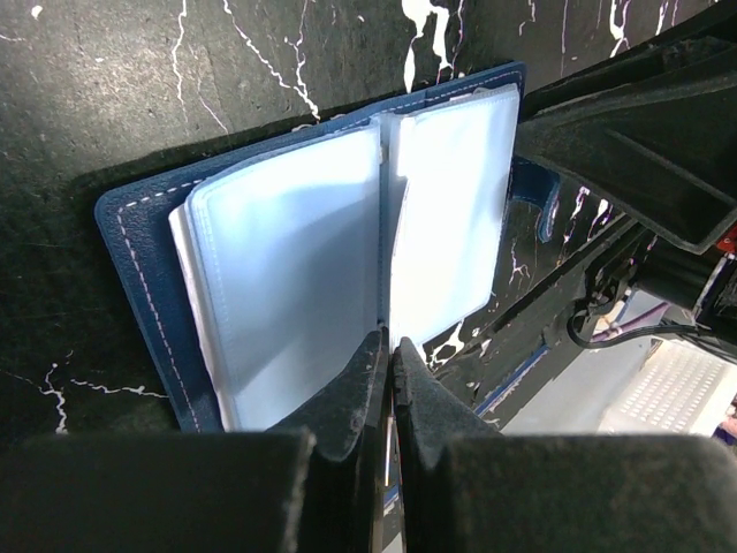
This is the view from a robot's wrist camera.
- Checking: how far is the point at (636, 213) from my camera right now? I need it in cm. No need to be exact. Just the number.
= 18
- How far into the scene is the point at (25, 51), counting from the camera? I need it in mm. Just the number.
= 90
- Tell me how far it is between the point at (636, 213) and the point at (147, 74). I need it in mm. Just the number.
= 162
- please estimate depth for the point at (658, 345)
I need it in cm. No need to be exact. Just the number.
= 77
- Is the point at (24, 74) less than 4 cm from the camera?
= no
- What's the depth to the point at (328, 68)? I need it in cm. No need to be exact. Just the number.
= 13
